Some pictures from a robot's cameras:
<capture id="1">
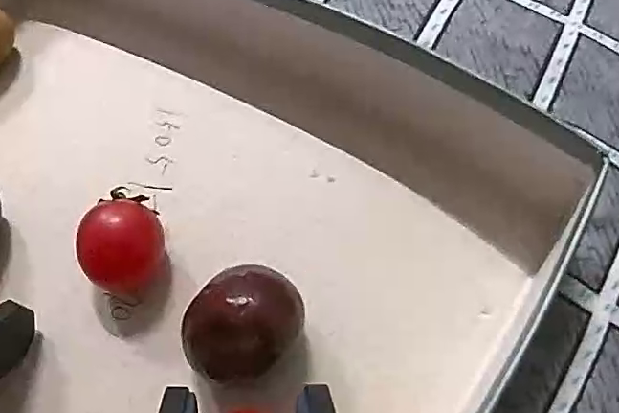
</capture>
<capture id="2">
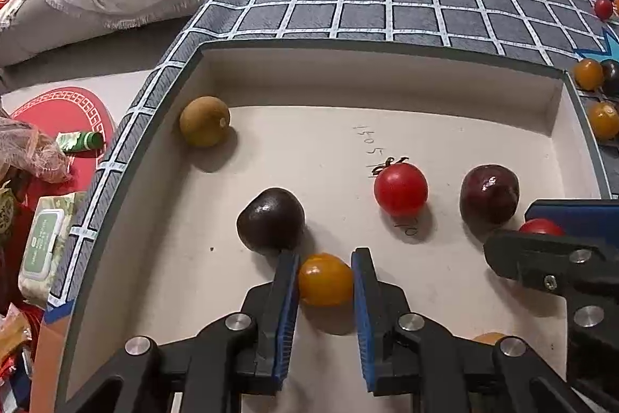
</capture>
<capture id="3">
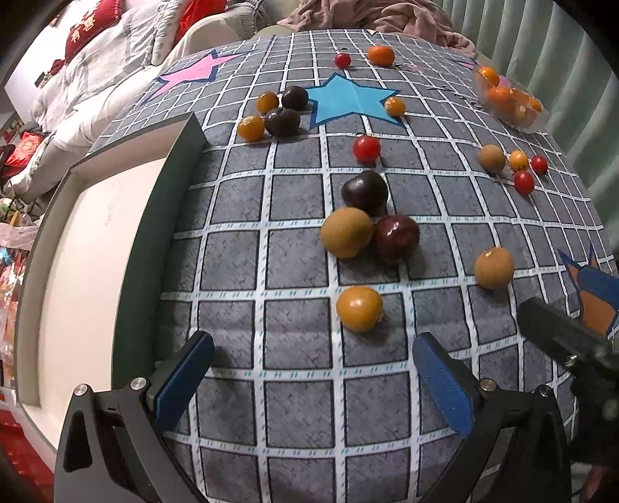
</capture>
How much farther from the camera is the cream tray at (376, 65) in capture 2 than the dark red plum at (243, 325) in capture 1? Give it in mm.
44
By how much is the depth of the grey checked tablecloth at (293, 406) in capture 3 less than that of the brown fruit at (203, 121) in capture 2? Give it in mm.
55
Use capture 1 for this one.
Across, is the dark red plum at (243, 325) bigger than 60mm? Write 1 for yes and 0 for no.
0
